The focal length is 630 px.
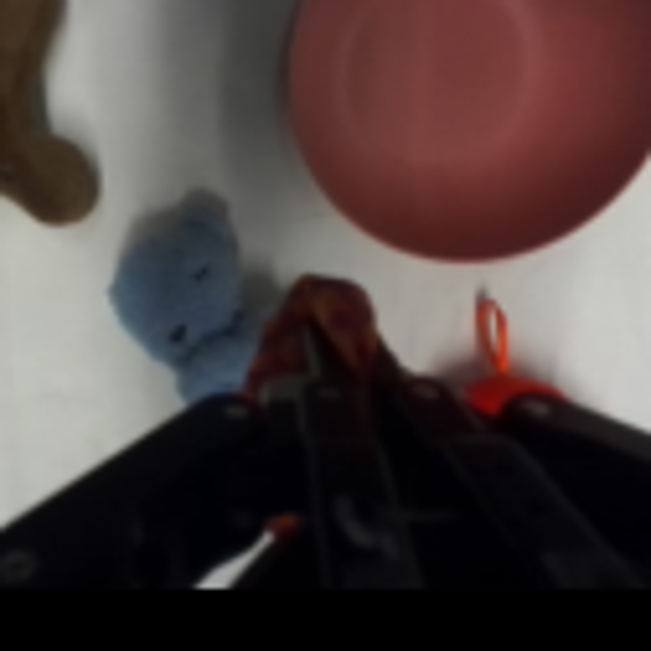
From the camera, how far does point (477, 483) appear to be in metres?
0.093

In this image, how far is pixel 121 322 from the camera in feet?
1.052

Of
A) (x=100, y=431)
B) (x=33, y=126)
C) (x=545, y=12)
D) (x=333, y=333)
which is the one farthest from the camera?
(x=100, y=431)

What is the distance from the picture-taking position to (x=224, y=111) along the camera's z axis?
0.321m

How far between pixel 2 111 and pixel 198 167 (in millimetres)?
104

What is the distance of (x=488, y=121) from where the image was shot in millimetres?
345

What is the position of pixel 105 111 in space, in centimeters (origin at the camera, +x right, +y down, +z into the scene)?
(-11.6, -11.4, 31.1)

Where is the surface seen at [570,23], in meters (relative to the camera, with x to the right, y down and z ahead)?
(0.122, -0.152, 0.322)

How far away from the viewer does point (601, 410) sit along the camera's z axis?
41.5cm

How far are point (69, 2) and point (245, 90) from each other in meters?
0.100

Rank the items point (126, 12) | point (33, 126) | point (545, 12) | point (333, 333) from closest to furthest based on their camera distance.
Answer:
point (333, 333)
point (33, 126)
point (126, 12)
point (545, 12)

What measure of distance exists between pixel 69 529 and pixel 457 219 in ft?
0.916

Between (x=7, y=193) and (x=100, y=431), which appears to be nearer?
(x=7, y=193)

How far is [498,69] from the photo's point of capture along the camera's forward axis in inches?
13.27

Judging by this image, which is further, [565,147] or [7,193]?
[565,147]

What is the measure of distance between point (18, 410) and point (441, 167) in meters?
0.282

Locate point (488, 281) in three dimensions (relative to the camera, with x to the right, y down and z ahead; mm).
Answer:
(92, -26, 376)

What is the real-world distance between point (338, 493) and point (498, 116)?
0.998 feet

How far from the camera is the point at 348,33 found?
1.034 ft

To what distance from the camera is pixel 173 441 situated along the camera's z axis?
103mm

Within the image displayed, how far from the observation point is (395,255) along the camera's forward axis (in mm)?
362

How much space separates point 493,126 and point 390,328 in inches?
4.92

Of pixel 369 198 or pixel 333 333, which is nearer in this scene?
pixel 333 333
